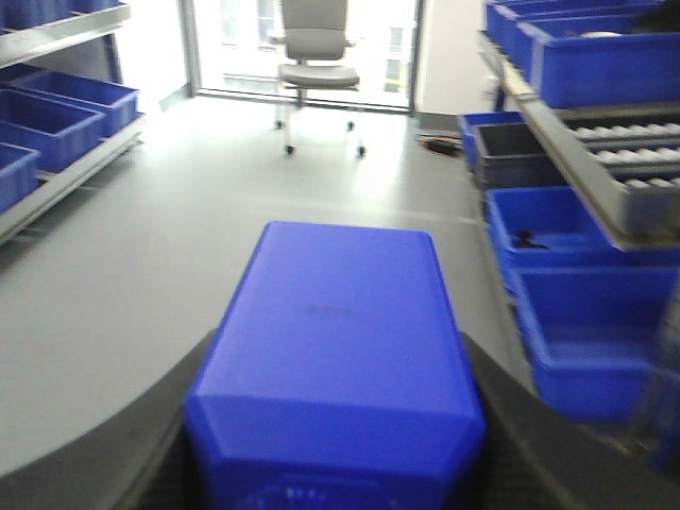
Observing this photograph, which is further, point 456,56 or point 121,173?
point 456,56

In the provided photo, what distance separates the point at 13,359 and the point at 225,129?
2261 mm

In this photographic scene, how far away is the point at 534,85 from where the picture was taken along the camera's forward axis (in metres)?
1.381

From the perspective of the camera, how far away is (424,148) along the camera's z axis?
11.048ft

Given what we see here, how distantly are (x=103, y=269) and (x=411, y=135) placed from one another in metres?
2.228

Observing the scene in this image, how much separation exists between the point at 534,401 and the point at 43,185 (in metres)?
2.301

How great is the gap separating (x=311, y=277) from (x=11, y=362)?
173.1 cm

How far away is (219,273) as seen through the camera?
6.525ft

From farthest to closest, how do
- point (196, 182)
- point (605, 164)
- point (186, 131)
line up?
point (186, 131), point (196, 182), point (605, 164)

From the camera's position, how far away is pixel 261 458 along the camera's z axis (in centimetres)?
7.7

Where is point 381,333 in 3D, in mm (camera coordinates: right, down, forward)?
(8, 18, 99)

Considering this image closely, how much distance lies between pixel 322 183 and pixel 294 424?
273.2 centimetres

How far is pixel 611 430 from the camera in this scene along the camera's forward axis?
109.0cm

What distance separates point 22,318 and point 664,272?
6.131 feet

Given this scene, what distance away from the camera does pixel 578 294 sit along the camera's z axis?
53.15 inches

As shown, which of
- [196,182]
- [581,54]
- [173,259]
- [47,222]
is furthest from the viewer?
[196,182]

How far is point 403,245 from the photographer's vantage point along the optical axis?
131 mm

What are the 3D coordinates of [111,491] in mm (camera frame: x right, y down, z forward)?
(-28, 31, 64)

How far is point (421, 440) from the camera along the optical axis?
0.263ft

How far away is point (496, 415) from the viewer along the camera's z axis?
0.273ft

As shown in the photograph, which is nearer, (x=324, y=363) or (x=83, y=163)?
(x=324, y=363)

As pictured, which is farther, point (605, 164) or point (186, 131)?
point (186, 131)

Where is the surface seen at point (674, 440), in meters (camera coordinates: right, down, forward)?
(0.593, 0.361, 0.934)
